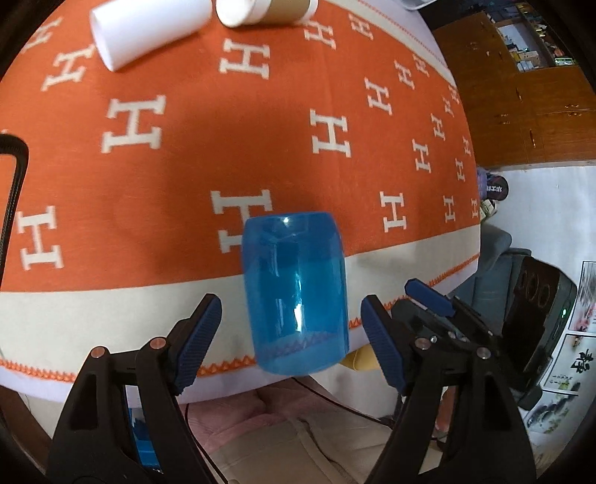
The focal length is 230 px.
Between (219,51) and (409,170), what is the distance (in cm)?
27.4

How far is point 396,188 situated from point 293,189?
0.148 metres

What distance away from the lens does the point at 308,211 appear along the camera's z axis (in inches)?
8.04

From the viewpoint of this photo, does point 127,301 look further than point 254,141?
No

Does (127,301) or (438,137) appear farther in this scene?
(438,137)

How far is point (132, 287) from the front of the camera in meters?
0.137

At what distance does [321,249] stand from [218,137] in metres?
0.117

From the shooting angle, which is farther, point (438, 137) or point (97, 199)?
point (438, 137)

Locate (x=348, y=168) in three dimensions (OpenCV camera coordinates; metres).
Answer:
(0.057, -0.069, 0.226)

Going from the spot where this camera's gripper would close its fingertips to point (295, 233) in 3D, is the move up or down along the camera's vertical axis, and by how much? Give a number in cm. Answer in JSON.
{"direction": "up", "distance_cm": 3.6}

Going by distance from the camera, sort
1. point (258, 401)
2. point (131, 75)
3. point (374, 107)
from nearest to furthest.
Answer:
point (131, 75)
point (374, 107)
point (258, 401)

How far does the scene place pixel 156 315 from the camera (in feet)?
0.477

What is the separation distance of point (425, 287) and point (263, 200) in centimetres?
17.8

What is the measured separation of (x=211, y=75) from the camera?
15.5cm

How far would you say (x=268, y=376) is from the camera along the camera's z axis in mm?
193

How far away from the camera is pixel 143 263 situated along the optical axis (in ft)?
0.463

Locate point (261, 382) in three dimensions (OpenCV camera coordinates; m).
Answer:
(-0.031, 0.144, 0.189)

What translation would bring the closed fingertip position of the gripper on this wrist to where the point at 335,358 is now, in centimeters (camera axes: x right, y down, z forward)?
(3.1, 5.4, 1.5)

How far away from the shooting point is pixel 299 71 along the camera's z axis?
194 mm

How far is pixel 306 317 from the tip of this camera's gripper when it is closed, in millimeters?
23

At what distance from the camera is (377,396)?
1.359 m

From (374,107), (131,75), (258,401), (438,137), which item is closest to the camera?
(131,75)

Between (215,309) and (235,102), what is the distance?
163mm

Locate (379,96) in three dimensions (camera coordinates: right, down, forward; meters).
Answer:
(0.117, -0.186, 0.252)

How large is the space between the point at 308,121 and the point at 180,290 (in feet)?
0.613

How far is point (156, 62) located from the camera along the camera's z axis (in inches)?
5.08

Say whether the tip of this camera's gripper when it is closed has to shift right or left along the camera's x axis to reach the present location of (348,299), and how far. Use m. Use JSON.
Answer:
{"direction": "right", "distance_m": 0.059}
